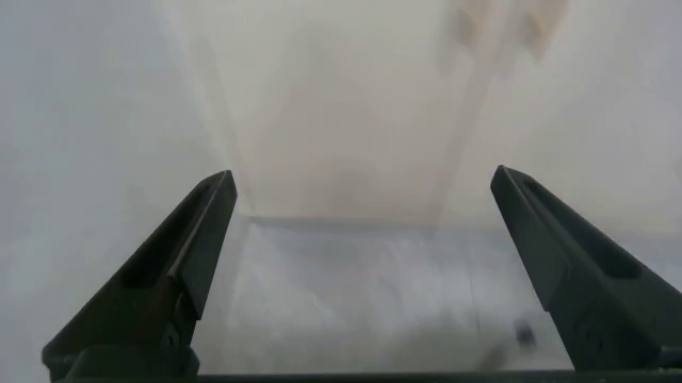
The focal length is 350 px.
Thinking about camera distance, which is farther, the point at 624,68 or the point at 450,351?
the point at 450,351

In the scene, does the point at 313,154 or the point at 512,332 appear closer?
the point at 313,154

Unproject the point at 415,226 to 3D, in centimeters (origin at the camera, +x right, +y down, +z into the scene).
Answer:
(15.9, 6.0, 72.3)

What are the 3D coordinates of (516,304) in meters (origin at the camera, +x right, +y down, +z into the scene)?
(0.385, 0.233, 0.750)

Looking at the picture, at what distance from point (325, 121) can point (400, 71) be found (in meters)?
0.13

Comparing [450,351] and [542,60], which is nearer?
[542,60]

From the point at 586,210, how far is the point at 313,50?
610 mm

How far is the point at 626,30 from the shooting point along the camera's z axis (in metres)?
0.40

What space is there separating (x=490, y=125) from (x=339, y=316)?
0.47m

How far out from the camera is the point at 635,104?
48.7 cm

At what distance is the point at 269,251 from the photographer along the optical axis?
2.591 ft

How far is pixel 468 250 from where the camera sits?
0.83 m

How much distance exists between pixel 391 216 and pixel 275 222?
0.772 feet

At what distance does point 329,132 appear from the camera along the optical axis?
1.746ft

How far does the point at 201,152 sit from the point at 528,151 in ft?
1.65

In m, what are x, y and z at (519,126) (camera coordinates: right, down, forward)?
(0.272, -0.106, 0.520)

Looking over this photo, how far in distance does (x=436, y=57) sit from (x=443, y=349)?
0.55 meters

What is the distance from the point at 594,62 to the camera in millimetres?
436

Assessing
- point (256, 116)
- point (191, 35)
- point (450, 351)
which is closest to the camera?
point (191, 35)

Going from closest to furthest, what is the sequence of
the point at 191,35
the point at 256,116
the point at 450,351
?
the point at 191,35
the point at 256,116
the point at 450,351

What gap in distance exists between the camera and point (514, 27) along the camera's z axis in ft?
1.32

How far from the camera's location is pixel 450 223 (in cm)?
71.7

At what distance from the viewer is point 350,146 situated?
555 mm
